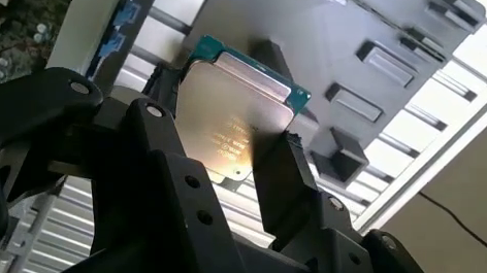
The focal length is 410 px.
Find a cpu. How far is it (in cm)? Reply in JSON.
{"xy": [234, 107], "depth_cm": 14.1}
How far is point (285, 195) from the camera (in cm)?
13.3
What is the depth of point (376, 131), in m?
0.413
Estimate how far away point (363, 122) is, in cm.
40.6
